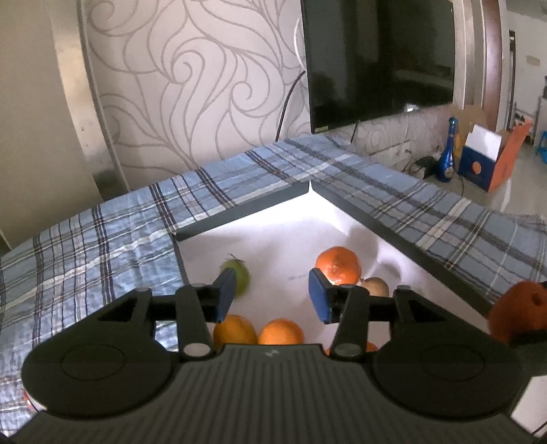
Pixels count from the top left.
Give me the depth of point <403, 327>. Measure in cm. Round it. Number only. 6
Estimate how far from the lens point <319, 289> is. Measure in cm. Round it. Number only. 12
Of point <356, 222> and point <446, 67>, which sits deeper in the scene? point <446, 67>
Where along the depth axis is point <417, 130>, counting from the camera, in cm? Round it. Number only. 98
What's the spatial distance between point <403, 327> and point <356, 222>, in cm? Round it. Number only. 19
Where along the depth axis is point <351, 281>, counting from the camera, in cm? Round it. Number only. 19
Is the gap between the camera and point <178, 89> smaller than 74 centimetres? yep
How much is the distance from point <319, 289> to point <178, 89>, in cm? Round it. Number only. 51
